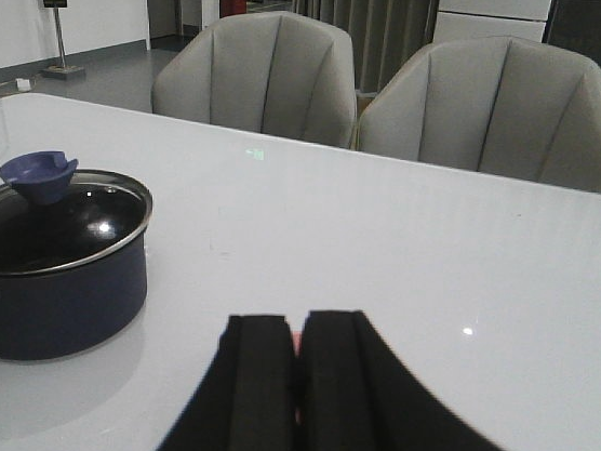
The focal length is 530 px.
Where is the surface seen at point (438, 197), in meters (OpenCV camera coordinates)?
(0.197, -0.040, 0.767)

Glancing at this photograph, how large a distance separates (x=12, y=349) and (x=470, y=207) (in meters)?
0.58

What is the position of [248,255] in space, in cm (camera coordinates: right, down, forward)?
(-5.9, 3.4, 59.6)

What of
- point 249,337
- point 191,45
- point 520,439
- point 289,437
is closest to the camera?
point 289,437

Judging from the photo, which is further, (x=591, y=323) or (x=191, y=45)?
(x=191, y=45)

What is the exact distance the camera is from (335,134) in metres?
1.11

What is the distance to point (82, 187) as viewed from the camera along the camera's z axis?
0.52 m

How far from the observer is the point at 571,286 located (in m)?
0.59

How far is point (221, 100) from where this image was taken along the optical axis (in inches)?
49.26

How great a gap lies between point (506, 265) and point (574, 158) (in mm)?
484

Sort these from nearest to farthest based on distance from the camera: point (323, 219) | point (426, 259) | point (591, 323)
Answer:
point (591, 323)
point (426, 259)
point (323, 219)

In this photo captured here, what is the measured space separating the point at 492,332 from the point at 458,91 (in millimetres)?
719

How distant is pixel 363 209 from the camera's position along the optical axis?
2.365 feet

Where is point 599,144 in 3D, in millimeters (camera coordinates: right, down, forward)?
(519, -141, 945)

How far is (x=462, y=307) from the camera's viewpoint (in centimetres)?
53.8

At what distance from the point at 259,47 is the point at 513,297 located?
0.89 meters

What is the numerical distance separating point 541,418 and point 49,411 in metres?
0.37

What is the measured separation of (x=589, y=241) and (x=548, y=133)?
41.9 cm

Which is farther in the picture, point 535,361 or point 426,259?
point 426,259

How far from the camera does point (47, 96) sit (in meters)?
1.09

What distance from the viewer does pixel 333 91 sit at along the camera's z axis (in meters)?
1.12

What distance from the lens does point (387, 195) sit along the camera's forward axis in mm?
764
